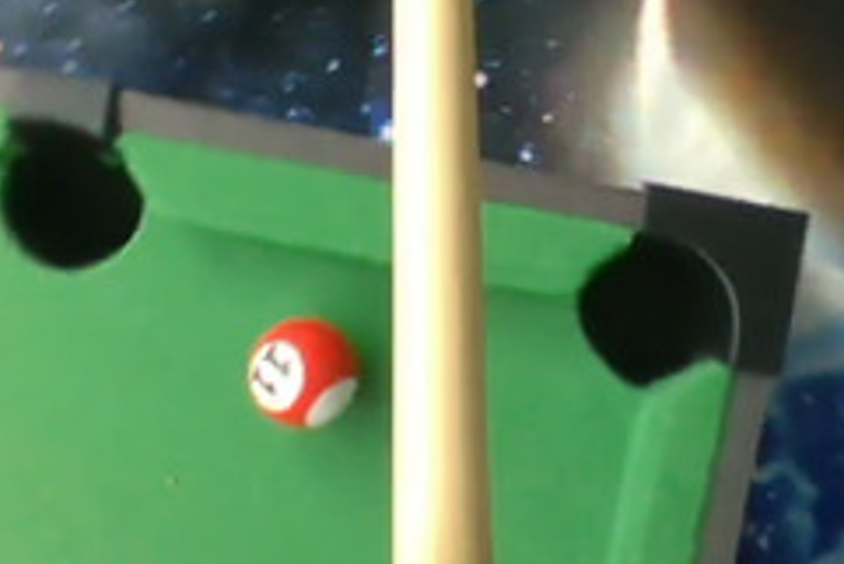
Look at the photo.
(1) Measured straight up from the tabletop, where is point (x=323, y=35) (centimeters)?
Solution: 0.0cm
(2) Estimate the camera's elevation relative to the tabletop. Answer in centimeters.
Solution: 43.0cm
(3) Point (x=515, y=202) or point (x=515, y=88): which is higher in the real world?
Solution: point (x=515, y=202)
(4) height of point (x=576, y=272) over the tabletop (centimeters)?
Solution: 6.9cm
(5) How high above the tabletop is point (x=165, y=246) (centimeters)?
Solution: 5.4cm
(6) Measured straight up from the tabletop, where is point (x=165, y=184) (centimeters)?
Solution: 6.9cm
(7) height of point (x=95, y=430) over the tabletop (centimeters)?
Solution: 5.4cm
